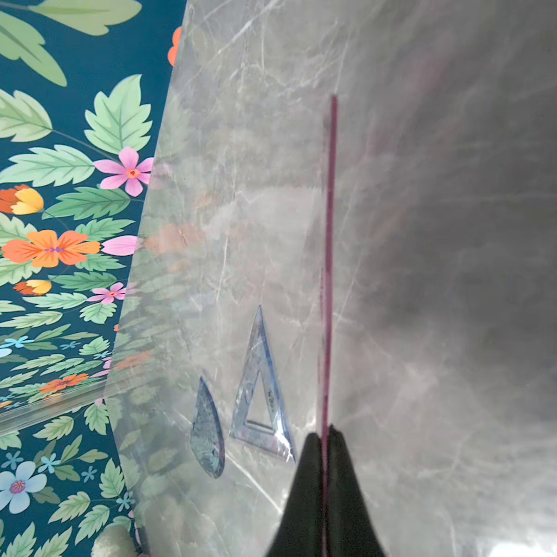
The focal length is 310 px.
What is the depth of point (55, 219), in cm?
31.5
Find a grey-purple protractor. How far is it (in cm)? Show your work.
Location: (207, 442)
Edge pixels: (198, 389), (212, 477)
Span in the image = √((212 − 198)² + (477 − 389)²) = 89 px
Actual span ≈ 7.9 cm
Distance = focal length × actual span / span in the image = 310 × 7.9 / 89 = 27.5 cm
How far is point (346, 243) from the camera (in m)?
0.131
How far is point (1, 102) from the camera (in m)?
0.213
